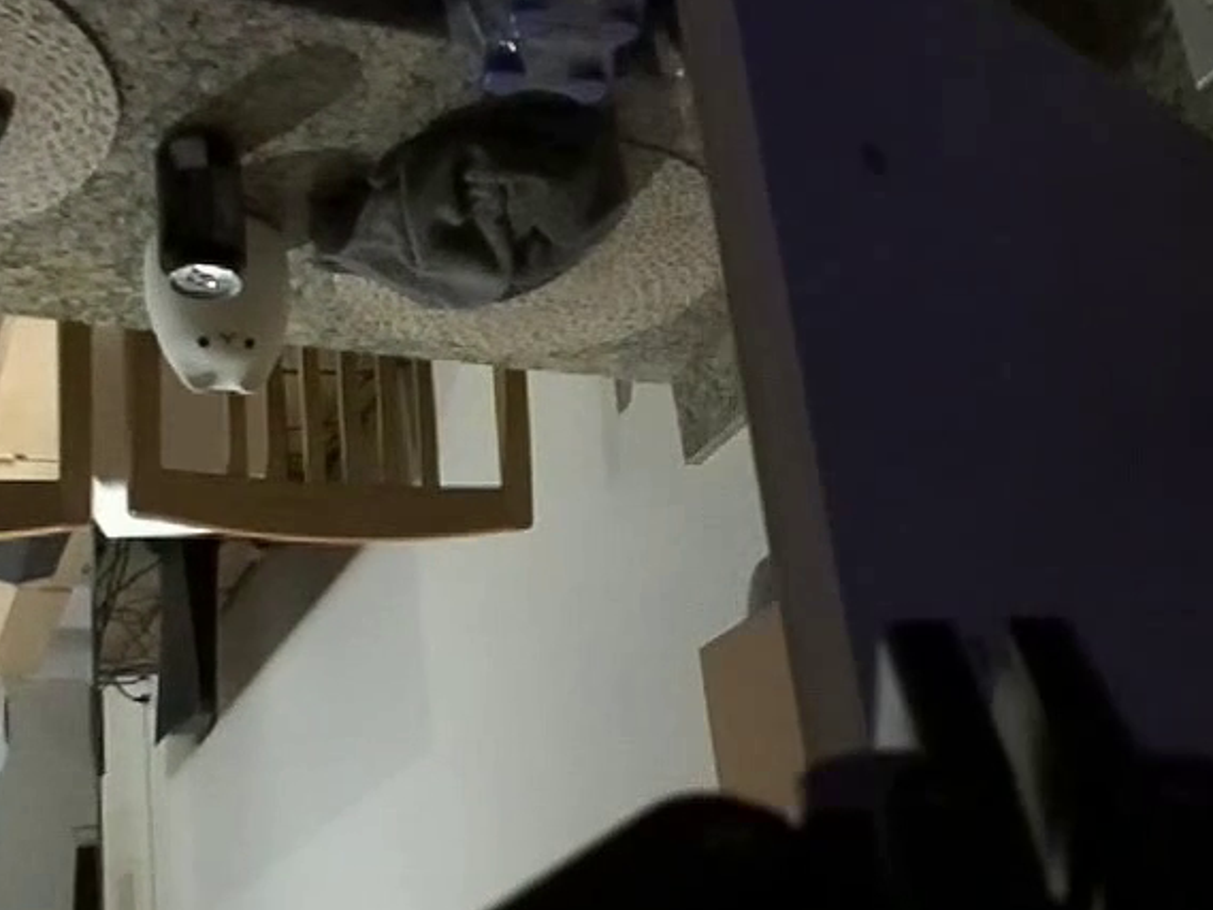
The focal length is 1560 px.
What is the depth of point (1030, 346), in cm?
40.8
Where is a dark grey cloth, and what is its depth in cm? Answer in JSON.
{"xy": [480, 207], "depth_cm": 123.3}
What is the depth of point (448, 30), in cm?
112.4
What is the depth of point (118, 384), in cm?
164.7
